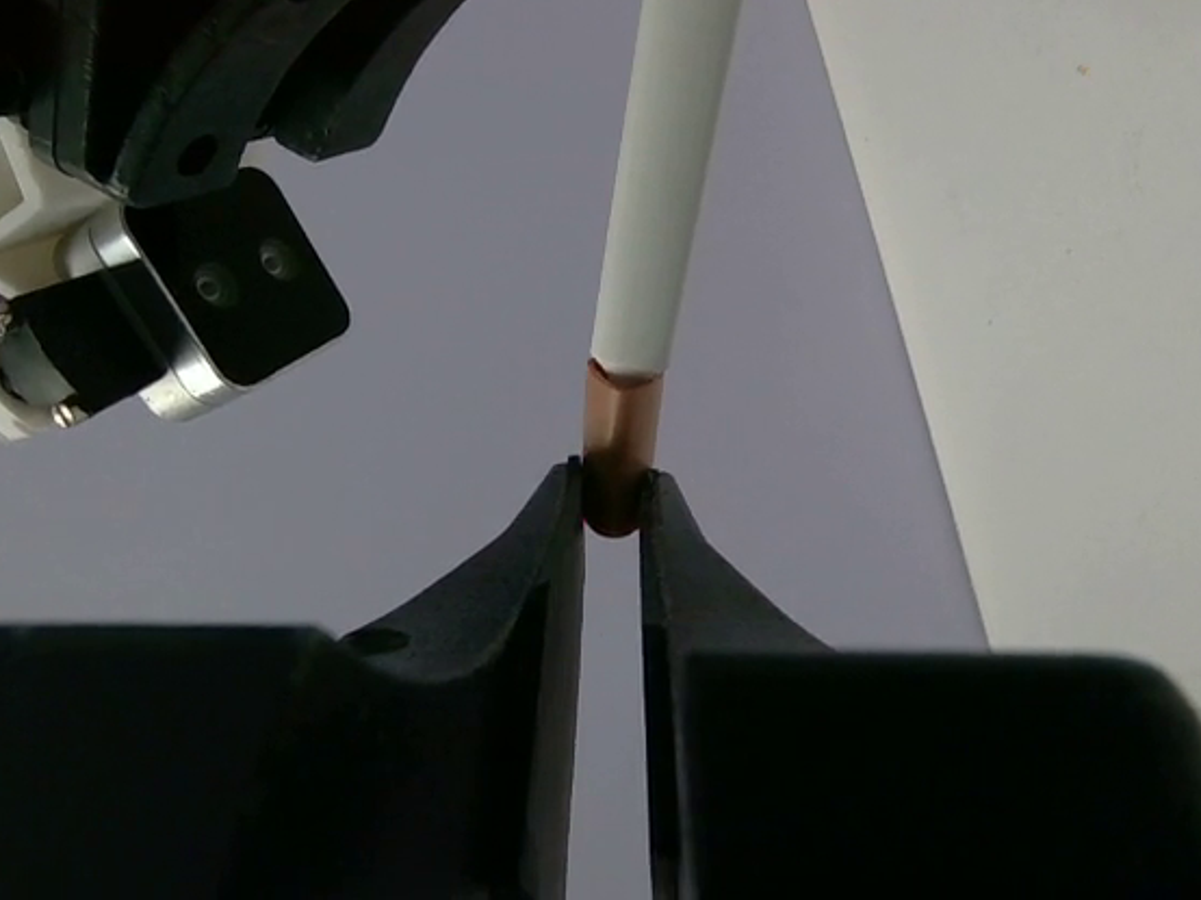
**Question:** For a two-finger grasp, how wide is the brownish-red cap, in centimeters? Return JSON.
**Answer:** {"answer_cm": 1.1}

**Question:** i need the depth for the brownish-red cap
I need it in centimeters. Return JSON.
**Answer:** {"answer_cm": 13.6}

